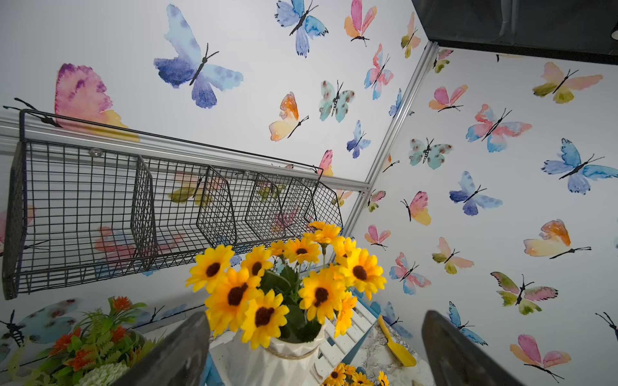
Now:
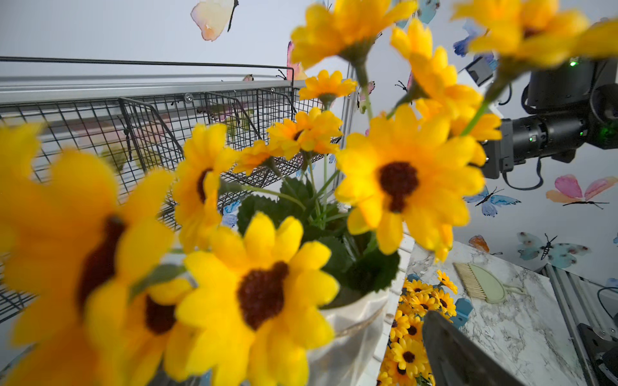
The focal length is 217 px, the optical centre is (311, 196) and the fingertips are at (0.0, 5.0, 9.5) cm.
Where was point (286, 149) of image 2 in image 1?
[291, 257]
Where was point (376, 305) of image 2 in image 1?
[305, 350]
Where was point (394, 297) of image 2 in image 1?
[325, 362]
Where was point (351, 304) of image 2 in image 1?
[294, 343]
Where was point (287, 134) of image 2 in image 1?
[294, 248]
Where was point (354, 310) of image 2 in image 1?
[294, 346]
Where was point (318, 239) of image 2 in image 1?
[287, 305]
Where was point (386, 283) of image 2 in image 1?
[312, 339]
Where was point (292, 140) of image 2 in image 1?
[295, 253]
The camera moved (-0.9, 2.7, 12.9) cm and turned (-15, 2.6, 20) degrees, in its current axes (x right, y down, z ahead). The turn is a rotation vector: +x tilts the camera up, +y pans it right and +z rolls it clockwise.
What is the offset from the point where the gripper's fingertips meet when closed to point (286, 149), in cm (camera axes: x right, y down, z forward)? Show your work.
In image 1: (291, 257)
Lens distortion: small, but non-square pixels can throw off triangulation
Depth by eye ≈ 10.5 cm
Right of the camera ≈ -1.2 cm
Down from the camera ≈ -2.1 cm
Offset = (right, down, depth) - fingertips = (-1.2, -2.1, 10.5) - (0.0, 5.0, 9.5) = (-1.2, -7.1, 1.0) cm
Between the fingers? no
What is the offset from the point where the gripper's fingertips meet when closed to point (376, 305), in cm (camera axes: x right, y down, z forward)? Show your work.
In image 1: (305, 350)
Lens distortion: small, but non-square pixels can throw off triangulation
Depth by eye ≈ 10.1 cm
Right of the camera ≈ 3.0 cm
Down from the camera ≈ 4.8 cm
Offset = (right, down, depth) - fingertips = (3.0, 4.8, 10.1) - (0.0, 5.0, 9.5) = (3.0, -0.2, 0.6) cm
Between the fingers? maybe
